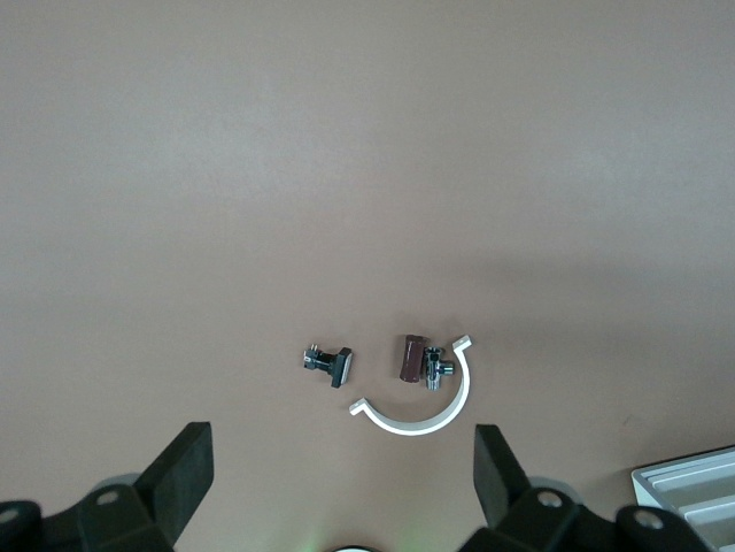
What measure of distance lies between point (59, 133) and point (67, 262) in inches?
6.96

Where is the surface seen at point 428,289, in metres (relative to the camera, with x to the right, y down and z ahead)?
(0.080, 0.012, 0.621)

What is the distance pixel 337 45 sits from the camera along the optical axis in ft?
1.86

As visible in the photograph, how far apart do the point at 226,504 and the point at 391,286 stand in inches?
16.91

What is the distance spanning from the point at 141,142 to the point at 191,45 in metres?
0.14

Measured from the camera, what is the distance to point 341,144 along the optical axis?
23.23 inches

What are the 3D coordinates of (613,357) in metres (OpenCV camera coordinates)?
(0.345, 0.108, 0.629)

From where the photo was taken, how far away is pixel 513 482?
0.11 m

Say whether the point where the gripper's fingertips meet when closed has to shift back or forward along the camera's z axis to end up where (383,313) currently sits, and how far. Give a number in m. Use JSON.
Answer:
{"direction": "forward", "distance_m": 0.465}

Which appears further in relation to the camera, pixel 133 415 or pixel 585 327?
pixel 133 415

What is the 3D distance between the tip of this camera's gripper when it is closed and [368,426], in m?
0.52

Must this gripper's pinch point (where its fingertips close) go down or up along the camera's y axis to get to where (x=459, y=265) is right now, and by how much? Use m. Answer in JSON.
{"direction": "up", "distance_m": 0.084}

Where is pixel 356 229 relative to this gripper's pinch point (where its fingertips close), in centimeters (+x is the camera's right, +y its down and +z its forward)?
(-1.0, -13.2, 44.5)

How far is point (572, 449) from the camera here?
2.154 feet

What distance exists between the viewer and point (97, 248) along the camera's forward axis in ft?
2.06

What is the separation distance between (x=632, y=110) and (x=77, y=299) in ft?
2.64

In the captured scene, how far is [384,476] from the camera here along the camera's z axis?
0.67 meters

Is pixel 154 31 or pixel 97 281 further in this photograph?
pixel 97 281

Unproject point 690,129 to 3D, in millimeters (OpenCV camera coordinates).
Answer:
(414, -196, 571)

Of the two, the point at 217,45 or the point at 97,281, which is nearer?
the point at 217,45

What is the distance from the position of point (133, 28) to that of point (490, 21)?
1.508 feet

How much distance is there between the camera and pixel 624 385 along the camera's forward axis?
25.06 inches

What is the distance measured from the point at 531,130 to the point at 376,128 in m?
0.20

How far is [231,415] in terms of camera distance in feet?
2.18

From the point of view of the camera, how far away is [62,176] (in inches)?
24.01
